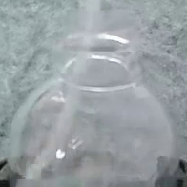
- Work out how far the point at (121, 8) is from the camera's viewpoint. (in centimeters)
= 28.4
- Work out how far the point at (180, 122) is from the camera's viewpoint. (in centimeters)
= 24.3
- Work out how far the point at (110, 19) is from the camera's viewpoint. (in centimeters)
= 27.0
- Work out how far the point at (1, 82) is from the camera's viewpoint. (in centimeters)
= 24.3
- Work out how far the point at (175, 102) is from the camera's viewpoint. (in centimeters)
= 25.0
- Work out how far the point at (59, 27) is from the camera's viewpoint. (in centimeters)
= 26.3
